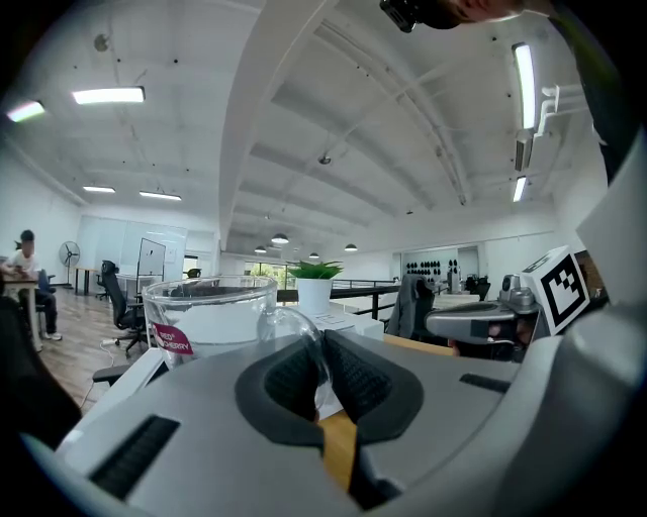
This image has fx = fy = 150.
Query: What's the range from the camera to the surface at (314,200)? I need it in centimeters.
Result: 500.0
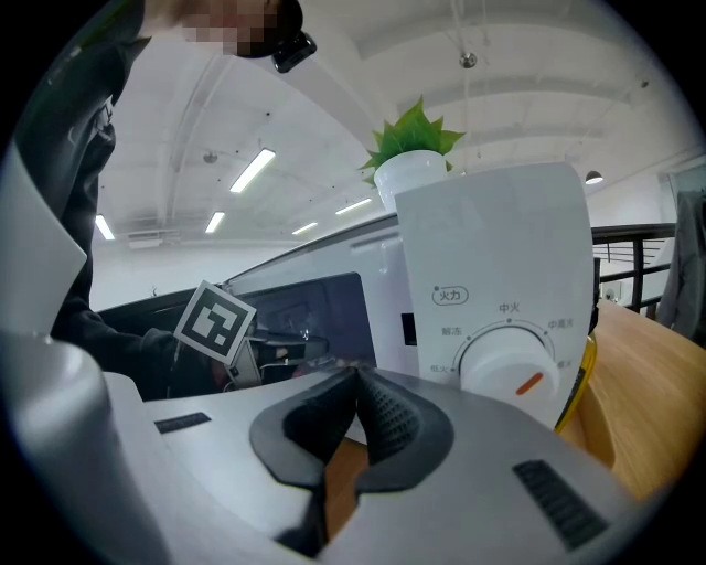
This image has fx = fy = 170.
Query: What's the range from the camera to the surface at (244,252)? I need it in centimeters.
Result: 549.5
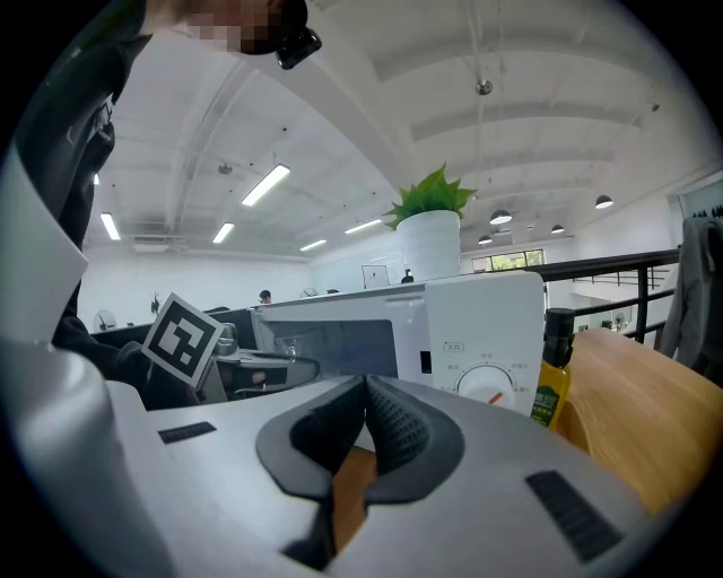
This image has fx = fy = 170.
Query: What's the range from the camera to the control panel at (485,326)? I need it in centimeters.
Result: 9.9
